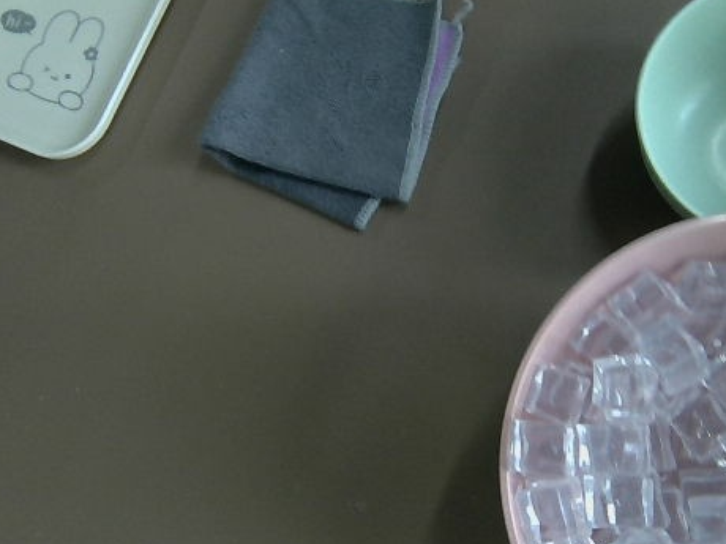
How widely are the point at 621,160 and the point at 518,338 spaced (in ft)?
0.371

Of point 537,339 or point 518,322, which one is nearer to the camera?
point 537,339

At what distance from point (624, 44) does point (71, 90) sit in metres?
0.340

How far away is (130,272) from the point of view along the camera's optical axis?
0.440m

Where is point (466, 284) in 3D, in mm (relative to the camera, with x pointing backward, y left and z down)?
(-397, -56, 7)

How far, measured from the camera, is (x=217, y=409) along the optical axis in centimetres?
40.8

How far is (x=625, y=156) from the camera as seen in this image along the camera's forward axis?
1.304ft

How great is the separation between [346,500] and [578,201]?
204 millimetres

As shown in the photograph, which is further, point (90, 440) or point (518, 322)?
point (90, 440)

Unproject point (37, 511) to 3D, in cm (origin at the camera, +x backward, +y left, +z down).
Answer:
(-41.4, 18.6, 13.7)

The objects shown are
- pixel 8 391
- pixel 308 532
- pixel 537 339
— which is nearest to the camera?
pixel 537 339

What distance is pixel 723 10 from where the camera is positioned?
366 mm

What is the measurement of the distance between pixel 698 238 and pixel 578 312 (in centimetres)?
5.7

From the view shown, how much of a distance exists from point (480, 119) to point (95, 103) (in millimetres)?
243

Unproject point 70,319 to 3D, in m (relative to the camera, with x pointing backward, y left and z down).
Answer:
(-0.440, 0.175, 0.029)

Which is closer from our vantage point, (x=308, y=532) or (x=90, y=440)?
(x=308, y=532)

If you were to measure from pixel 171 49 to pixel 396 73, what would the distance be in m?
0.151

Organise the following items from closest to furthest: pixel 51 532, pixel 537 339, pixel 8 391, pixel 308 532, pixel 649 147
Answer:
1. pixel 537 339
2. pixel 649 147
3. pixel 308 532
4. pixel 51 532
5. pixel 8 391

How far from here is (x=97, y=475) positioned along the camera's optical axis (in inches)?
16.24

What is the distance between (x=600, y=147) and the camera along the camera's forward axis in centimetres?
40.2

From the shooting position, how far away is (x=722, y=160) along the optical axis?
38.4cm

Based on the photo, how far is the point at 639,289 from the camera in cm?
30.7

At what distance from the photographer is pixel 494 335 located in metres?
0.387
